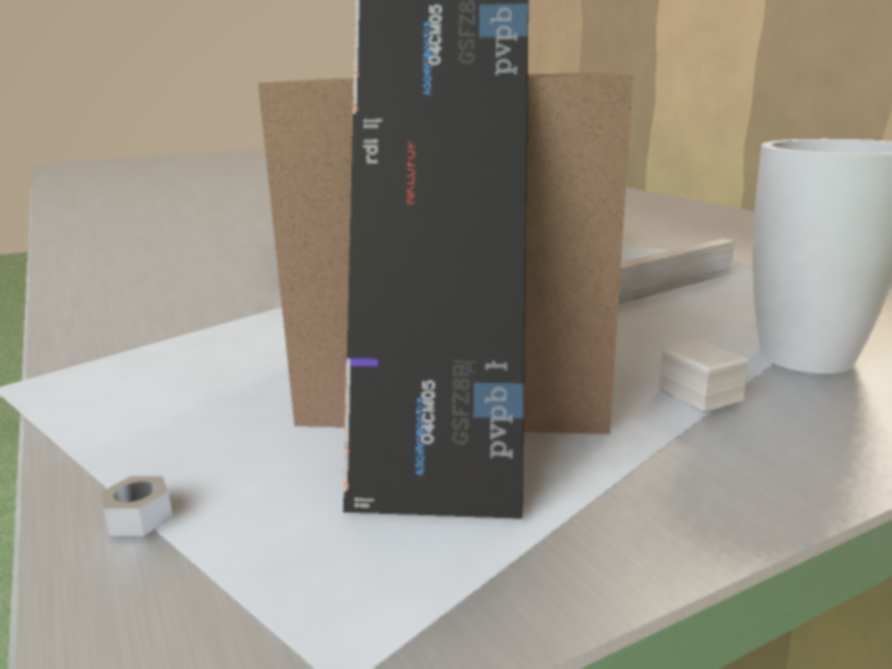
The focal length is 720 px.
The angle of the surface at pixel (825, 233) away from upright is 4°.
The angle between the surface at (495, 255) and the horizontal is 67°.
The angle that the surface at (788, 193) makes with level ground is 88°.
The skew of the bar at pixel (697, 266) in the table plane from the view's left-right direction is 35°.
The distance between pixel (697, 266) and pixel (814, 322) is 15.4cm.
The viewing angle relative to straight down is 70°.
